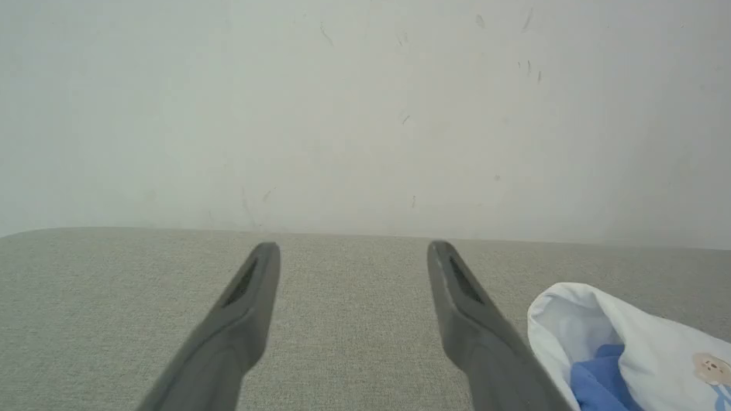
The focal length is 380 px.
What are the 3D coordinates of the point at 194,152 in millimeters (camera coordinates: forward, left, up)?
(559, 251, 77)

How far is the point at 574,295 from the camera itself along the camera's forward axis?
242 mm

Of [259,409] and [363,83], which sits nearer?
[259,409]

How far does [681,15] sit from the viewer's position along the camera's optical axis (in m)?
0.498

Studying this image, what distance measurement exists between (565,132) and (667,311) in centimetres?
30.6

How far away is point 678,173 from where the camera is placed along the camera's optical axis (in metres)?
0.609

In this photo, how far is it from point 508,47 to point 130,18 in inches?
19.41

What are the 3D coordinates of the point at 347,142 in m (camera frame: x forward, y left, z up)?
(0.562, 0.027, 0.092)

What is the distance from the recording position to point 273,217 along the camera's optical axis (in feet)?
2.009

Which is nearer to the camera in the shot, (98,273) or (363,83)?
(98,273)

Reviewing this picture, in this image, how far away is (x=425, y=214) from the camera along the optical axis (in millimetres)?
621

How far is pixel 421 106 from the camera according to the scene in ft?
1.778

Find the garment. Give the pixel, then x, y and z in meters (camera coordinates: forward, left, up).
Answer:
[687,385], at (0.188, -0.163, -0.092)

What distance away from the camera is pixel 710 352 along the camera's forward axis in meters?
0.202

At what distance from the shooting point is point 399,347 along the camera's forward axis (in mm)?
285

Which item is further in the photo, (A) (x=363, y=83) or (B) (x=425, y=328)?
(A) (x=363, y=83)

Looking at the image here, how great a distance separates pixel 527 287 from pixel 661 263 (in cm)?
20.0

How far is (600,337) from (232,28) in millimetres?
509
